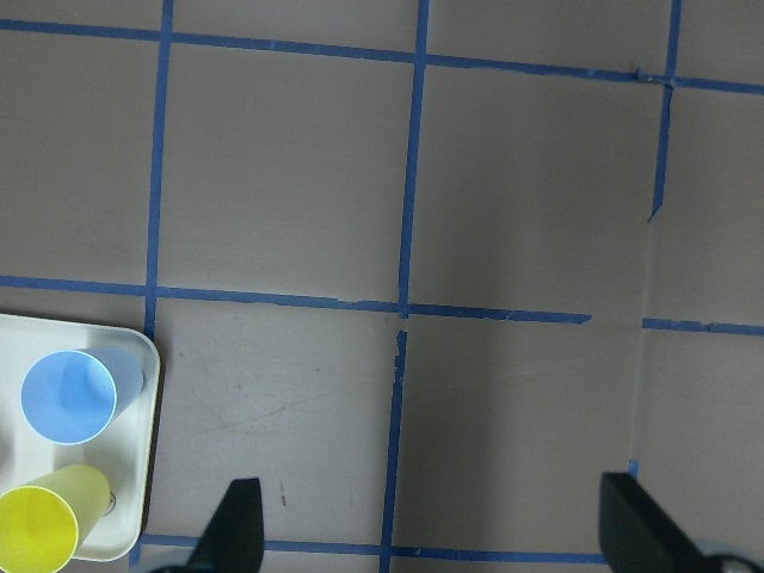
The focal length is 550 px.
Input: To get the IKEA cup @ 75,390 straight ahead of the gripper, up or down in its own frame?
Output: Shift down.
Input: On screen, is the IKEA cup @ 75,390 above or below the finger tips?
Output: In the image, the IKEA cup @ 75,390 is above the finger tips.
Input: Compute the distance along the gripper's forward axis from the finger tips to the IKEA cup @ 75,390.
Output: Still 305 millimeters.
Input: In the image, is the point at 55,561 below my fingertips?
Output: Yes.
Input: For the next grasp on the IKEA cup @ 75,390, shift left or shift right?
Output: Left for the IKEA cup @ 75,390.
